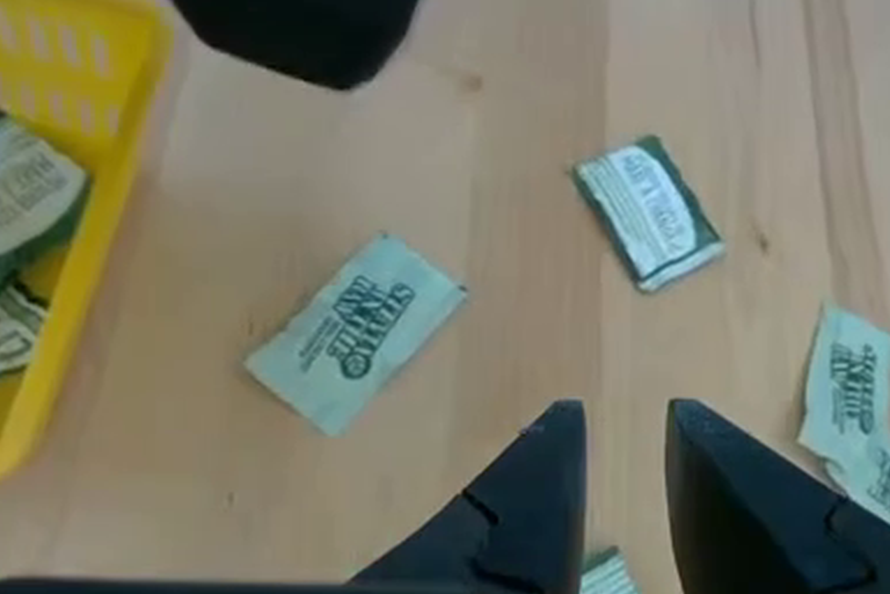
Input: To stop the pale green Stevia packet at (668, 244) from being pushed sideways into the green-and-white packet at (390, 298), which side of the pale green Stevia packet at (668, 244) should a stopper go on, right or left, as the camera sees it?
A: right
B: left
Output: B
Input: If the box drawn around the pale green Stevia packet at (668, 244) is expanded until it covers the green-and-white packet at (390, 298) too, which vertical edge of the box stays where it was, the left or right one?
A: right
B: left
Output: A
